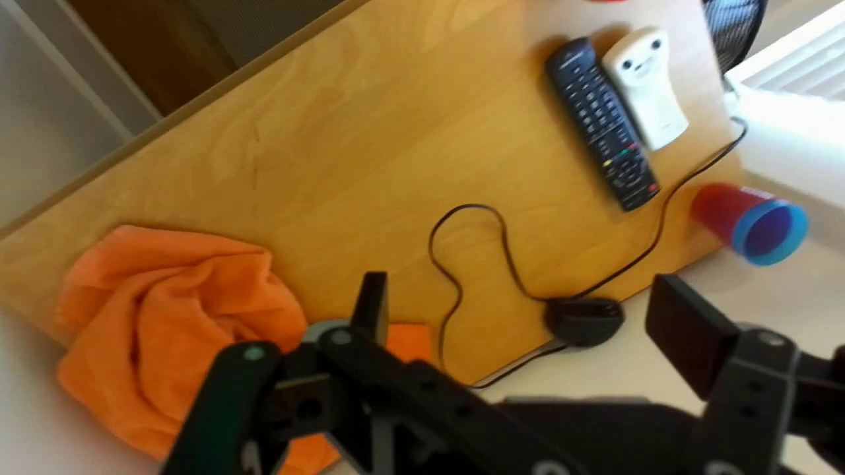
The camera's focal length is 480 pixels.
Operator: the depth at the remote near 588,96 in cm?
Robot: Depth: 49.9 cm.
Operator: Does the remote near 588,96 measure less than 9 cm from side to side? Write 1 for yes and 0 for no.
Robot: 1
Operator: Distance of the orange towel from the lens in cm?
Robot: Roughly 49.7 cm.
